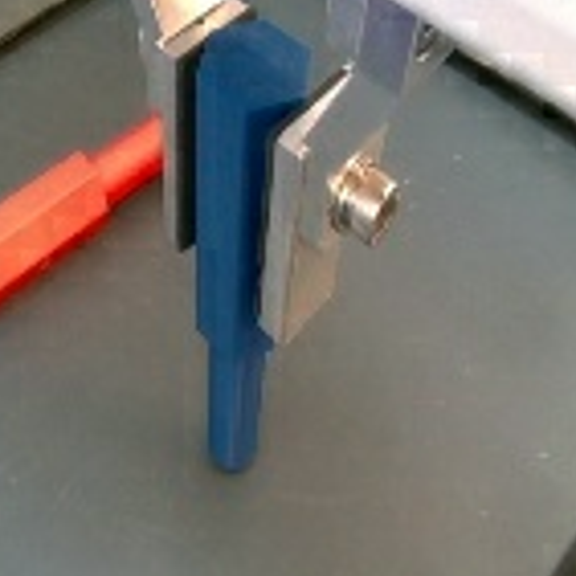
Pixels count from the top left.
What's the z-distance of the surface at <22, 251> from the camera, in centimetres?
The camera sees the surface at <22, 251> at a depth of 21.2 centimeters.
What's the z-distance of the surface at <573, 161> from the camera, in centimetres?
The camera sees the surface at <573, 161> at a depth of 28.7 centimeters.
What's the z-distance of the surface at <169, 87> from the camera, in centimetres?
The camera sees the surface at <169, 87> at a depth of 13.4 centimeters.
